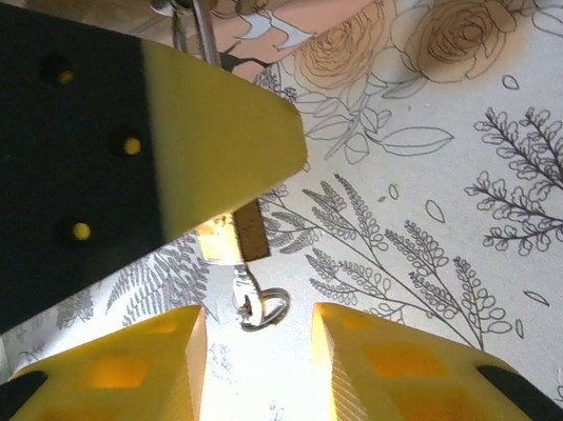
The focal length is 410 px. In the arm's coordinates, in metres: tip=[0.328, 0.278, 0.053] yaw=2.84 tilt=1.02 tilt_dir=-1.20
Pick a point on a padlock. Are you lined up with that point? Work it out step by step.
Padlock: at (225, 235)
Going straight down, the gripper lands at: (358, 314)
Offset right in the image ≈ -0.003 m
Offset up in the image ≈ 0.020 m
Image right, in the arm's axes = (cos(yaw), sin(yaw)) = (cos(2.84), sin(2.84)) = (-0.955, 0.297)
Image up, in the arm's axes = (-sin(yaw), cos(yaw)) = (-0.297, -0.955)
Move = offset right · image right + offset up · image up = -0.003 · (-0.955, 0.297) + 0.020 · (-0.297, -0.955) = (-0.003, -0.020) m
New position = tip + move = (0.328, 0.278) + (-0.003, -0.020) = (0.325, 0.258) m
Length of the move = √((-0.003)² + (-0.020)²) = 0.02022 m
Lined up (within 0.02 m)? 0.02022 ≥ 0.02, so no
